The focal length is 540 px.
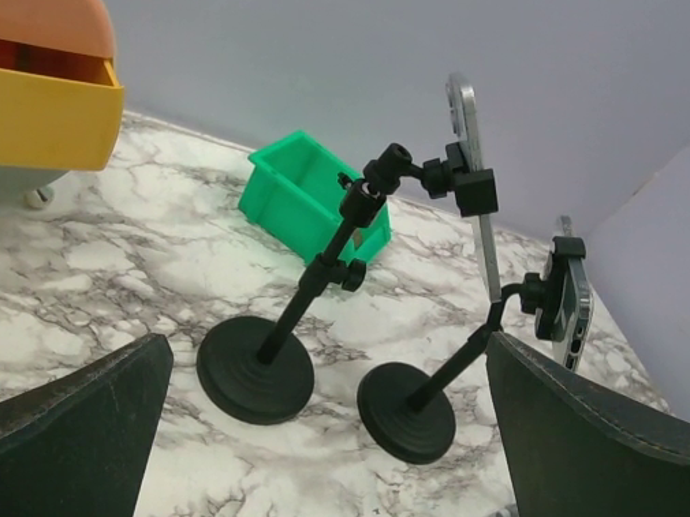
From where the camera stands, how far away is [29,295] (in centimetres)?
44.9

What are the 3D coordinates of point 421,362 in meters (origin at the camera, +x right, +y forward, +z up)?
(0.089, 0.622, -0.122)

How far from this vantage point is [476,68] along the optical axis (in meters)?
0.747

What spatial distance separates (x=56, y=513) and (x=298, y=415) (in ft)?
1.353

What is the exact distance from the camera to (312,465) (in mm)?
461

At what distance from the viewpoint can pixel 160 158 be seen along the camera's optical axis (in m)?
0.656

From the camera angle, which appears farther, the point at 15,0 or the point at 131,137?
the point at 131,137

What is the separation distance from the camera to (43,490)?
8.7 centimetres

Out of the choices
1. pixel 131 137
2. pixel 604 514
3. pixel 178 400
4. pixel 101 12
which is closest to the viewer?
pixel 604 514

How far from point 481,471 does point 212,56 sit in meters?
0.576

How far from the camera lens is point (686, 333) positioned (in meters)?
0.852

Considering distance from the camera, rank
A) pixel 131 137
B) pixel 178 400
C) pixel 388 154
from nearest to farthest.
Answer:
pixel 388 154, pixel 178 400, pixel 131 137

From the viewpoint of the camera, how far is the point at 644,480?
7.0 cm

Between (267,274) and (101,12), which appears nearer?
(101,12)

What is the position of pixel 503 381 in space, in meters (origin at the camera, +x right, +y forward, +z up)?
(0.040, 0.133, -0.031)

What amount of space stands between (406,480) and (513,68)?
571mm

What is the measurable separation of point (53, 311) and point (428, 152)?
0.576 meters

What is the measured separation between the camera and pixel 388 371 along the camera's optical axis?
0.564 m

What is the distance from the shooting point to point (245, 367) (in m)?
0.476

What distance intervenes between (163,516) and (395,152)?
0.998 feet

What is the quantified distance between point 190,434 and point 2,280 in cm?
20.4

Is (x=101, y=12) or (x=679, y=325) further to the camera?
(x=679, y=325)

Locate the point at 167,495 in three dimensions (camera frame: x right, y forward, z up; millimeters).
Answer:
(-131, 388, -175)
